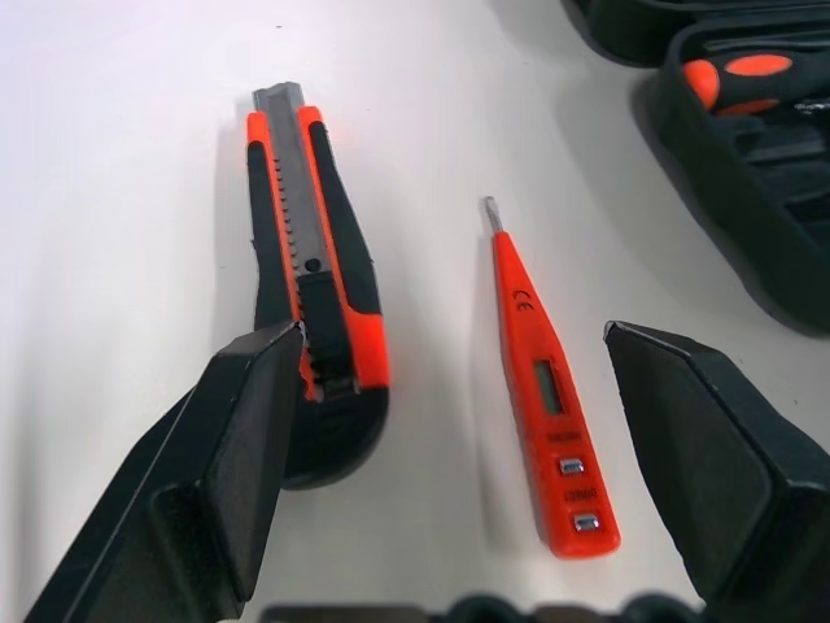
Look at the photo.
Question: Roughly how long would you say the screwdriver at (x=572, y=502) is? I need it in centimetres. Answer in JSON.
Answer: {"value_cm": 9.8}

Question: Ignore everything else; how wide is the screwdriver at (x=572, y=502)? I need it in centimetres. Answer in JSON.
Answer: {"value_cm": 1.8}

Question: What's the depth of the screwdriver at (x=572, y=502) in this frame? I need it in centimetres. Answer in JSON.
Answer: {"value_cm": 13.0}

